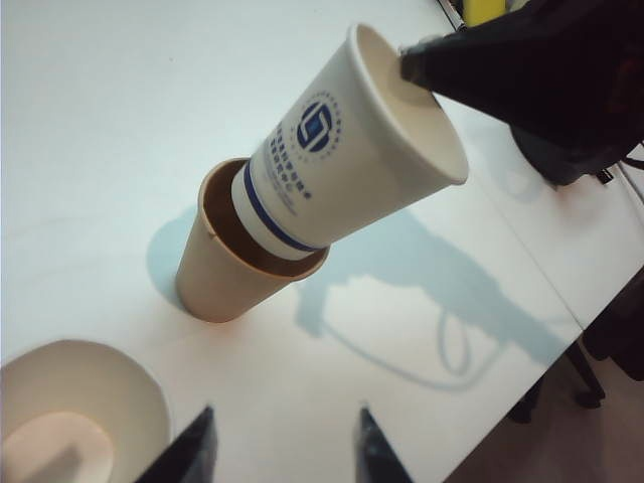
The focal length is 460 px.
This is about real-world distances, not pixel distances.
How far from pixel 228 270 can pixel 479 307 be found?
29.4 centimetres

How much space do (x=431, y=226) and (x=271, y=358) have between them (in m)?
0.232

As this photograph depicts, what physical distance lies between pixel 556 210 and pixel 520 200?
2.91 inches

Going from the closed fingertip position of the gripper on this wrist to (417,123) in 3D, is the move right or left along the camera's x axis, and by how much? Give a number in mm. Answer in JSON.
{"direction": "right", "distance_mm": 43}

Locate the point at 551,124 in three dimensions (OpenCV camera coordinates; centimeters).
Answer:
(8.9, -4.8, 18.5)

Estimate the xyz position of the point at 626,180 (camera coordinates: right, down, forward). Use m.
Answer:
(0.521, -0.110, 0.809)

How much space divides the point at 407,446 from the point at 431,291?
14.1cm

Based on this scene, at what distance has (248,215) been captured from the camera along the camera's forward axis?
207 millimetres

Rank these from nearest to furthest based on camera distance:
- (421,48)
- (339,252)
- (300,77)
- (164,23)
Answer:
(421,48) < (339,252) < (164,23) < (300,77)

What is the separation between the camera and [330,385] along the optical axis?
0.321 metres

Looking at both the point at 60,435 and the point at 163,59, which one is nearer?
the point at 60,435

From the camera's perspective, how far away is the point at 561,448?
131.1cm

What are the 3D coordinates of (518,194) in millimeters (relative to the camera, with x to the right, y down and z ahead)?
(241, -62, 587)

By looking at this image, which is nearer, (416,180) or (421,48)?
(416,180)

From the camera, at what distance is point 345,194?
0.575ft

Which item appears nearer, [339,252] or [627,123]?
[627,123]

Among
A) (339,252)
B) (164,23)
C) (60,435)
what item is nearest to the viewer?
(60,435)

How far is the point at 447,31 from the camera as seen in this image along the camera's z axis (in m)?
0.726

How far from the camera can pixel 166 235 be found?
0.312 m

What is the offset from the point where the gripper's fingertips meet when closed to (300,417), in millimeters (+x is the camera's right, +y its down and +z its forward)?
(-10, 76, 203)

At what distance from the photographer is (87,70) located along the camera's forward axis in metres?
0.345

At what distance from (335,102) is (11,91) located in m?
0.266

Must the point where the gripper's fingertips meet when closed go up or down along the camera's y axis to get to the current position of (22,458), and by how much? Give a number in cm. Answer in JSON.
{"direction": "down", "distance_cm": 6.6}

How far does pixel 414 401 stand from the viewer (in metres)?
0.349

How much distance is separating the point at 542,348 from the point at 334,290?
240 mm

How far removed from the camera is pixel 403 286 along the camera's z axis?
0.403 m

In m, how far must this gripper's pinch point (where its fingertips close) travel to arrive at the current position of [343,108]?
0.106
